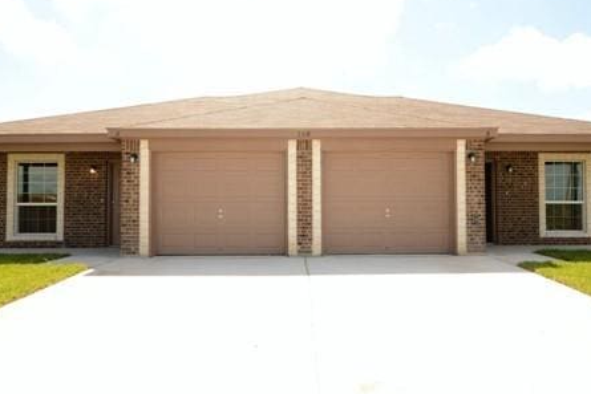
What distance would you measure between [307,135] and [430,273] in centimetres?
428

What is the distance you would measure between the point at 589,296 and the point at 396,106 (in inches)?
377

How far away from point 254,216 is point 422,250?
4.13 m

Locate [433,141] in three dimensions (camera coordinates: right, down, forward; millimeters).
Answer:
(3293, -1328, 10391)

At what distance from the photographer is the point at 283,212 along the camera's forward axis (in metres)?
10.6

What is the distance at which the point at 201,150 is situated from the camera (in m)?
10.5

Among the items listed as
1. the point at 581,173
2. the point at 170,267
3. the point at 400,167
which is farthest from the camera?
the point at 581,173

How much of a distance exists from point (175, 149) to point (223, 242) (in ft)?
8.10

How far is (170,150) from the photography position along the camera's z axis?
415 inches

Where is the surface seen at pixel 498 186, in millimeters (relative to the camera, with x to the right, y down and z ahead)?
(5872, -307, 12530)

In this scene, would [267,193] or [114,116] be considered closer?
[267,193]

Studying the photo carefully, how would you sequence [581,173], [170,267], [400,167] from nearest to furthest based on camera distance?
[170,267], [400,167], [581,173]

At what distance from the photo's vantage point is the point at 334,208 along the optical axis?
10566 mm

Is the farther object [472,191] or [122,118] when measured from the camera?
[122,118]

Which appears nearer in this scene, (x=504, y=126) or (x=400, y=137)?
(x=400, y=137)

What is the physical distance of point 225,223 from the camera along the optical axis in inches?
419

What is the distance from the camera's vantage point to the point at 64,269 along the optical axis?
849 centimetres

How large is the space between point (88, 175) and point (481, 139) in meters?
10.5

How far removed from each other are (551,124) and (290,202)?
8.31 metres

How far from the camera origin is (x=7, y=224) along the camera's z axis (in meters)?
12.6

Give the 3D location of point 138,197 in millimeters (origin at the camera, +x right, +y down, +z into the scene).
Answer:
(-3648, 1, 10416)

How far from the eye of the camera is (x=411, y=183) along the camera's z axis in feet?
34.7

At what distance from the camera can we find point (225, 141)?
1043 centimetres
